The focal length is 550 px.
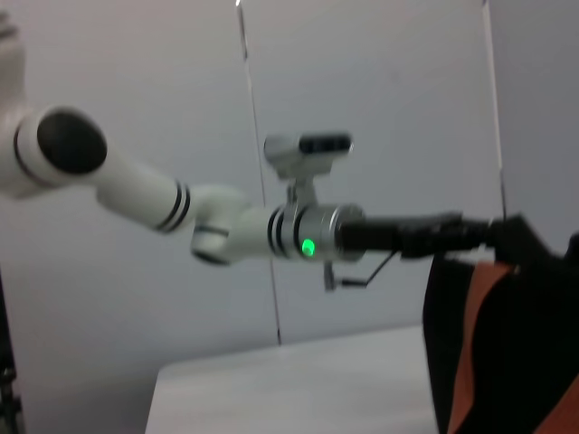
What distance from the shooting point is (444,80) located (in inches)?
35.63

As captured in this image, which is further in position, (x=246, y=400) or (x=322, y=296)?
(x=322, y=296)

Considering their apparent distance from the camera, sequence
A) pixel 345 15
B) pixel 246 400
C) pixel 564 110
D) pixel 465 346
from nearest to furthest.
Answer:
pixel 465 346, pixel 246 400, pixel 564 110, pixel 345 15

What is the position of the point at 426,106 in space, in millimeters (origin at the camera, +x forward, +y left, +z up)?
(903, -215, 184)

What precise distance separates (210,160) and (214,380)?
1.072ft

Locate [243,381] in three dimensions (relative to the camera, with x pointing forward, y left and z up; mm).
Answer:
(726, 68, -215)

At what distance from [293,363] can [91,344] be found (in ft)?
1.016

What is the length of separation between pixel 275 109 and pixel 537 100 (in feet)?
1.295

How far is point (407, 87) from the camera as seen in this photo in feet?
2.938

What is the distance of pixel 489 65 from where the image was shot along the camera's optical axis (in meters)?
0.914

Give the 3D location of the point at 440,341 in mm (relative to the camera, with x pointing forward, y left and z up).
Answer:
(386, -101, -86)

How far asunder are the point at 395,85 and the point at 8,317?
68.9 centimetres

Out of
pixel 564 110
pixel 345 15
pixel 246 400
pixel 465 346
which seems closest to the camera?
pixel 465 346

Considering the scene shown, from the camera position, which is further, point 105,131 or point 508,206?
point 508,206

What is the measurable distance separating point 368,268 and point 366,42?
0.366 metres

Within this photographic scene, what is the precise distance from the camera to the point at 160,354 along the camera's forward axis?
852mm

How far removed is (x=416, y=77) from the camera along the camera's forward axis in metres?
0.897

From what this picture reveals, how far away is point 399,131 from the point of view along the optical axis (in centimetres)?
89.8

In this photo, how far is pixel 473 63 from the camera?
911 millimetres

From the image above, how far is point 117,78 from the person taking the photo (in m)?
0.817

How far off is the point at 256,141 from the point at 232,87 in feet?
0.295

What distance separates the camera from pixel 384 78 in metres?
0.888

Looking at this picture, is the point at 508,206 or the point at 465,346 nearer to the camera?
the point at 465,346
